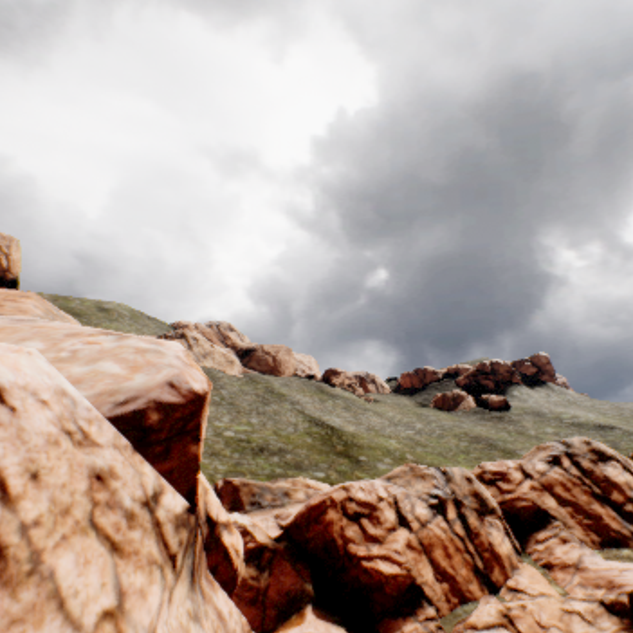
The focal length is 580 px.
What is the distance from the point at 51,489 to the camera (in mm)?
8012

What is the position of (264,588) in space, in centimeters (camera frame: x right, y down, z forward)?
(-248, 1377, 2860)

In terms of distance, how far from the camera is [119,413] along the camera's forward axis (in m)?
13.4

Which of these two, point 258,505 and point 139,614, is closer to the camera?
point 139,614

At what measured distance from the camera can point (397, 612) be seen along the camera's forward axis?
92.9 feet

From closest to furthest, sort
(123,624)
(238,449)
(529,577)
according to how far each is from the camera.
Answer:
(123,624), (529,577), (238,449)

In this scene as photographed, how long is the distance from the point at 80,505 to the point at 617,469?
45816 mm

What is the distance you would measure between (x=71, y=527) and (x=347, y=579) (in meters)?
25.1

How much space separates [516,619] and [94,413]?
25064 millimetres

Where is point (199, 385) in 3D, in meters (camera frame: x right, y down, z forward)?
(-2.89, 1.84, 15.13)

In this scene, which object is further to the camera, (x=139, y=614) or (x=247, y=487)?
(x=247, y=487)

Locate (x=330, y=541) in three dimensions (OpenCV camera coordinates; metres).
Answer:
(0.90, 12.27, 30.46)

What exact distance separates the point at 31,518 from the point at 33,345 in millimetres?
9298

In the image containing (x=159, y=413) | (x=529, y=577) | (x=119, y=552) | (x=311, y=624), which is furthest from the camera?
(x=529, y=577)

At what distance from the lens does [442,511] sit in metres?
33.2

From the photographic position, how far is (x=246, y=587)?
28.8 metres

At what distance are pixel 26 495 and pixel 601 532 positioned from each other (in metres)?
41.7

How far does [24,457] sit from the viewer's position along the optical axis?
7927 millimetres

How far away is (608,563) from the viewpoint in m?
33.3

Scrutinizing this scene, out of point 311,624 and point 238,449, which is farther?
point 238,449

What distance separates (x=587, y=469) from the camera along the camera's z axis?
4281 centimetres

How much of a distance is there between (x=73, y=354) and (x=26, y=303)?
7.65 m

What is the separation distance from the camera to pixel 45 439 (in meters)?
8.48
